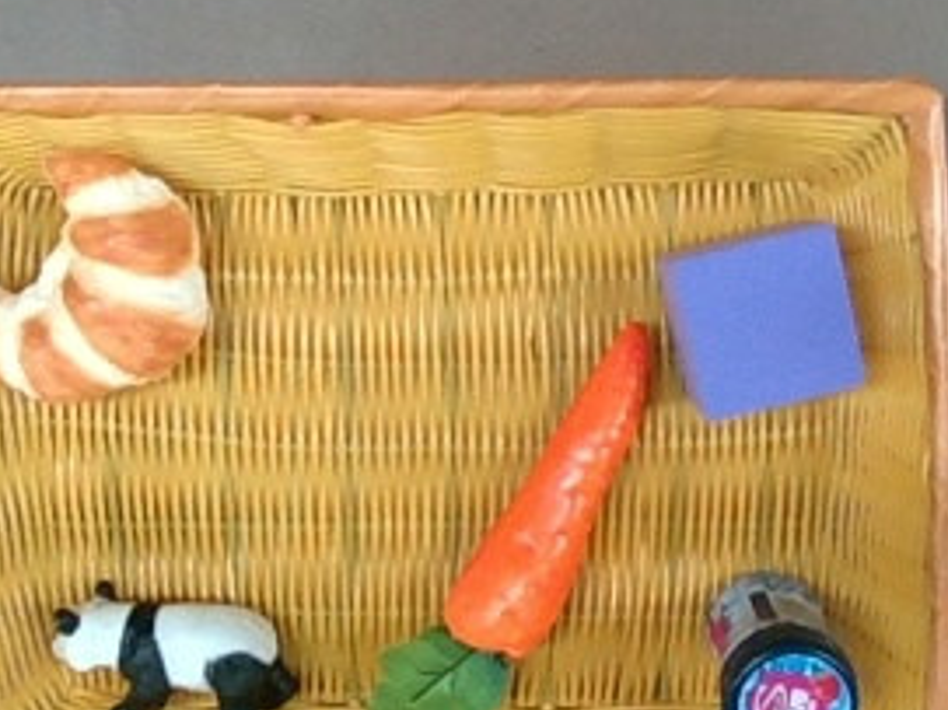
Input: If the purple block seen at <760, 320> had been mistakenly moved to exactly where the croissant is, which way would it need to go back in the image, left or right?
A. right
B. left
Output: A
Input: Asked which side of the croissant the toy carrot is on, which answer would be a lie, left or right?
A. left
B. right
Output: A
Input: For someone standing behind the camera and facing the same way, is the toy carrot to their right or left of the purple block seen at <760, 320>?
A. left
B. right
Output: A
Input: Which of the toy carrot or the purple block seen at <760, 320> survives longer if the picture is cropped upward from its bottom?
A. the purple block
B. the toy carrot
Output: A
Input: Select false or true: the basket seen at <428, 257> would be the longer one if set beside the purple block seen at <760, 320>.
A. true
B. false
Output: A
